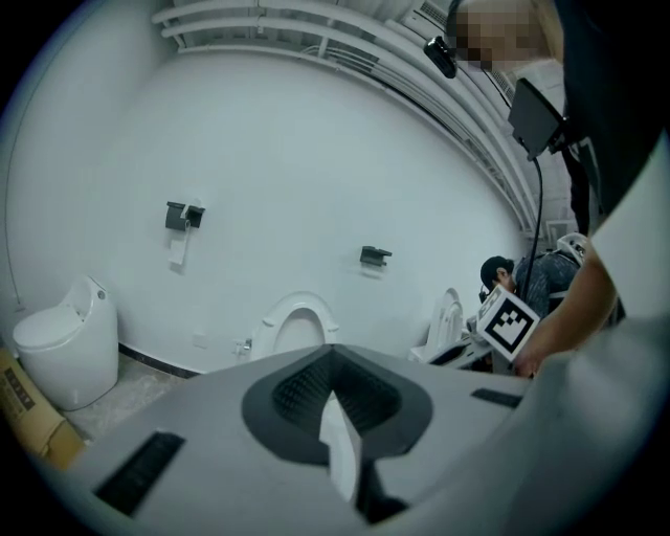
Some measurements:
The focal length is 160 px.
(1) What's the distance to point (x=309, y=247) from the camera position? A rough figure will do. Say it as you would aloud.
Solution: Ninety centimetres.
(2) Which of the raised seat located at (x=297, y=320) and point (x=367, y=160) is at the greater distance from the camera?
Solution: Point (x=367, y=160).
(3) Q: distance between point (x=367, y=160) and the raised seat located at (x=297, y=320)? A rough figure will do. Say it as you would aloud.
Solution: One hundred nine centimetres.
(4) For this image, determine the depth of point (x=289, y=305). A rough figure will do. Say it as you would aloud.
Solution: Fifty-eight centimetres.
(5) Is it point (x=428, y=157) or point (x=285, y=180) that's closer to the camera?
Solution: Point (x=285, y=180).
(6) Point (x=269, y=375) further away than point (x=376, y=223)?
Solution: No.
